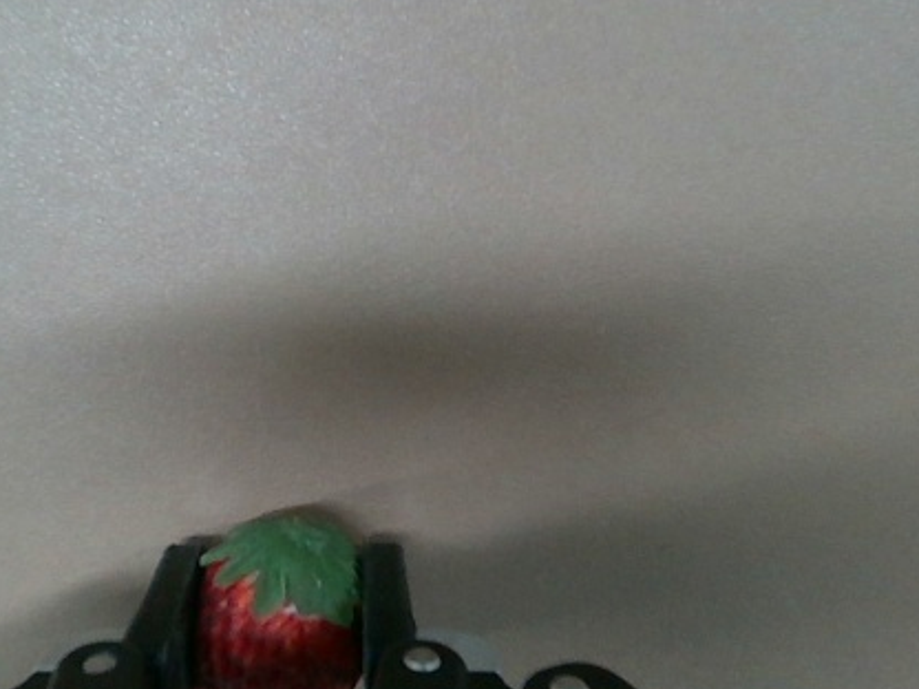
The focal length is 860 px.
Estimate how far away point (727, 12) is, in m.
0.151
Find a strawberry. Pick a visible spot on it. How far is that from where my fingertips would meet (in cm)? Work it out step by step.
Where the fingertips would meet: at (280, 596), depth ≈ 16.4 cm
Strawberry: at (277, 643), depth ≈ 13.6 cm
Ahead = object depth − fingertip depth = 13.6 − 16.4 = -2.8 cm
Right of the fingertips ≈ 0.1 cm
Down from the fingertips ≈ -0.3 cm
Straight-line distance = √(ahead² + right² + down²) = √((-2.8)² + 0.1² + (-0.3)²) = 2.8 cm
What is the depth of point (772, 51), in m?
0.152
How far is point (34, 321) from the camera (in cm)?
15.5
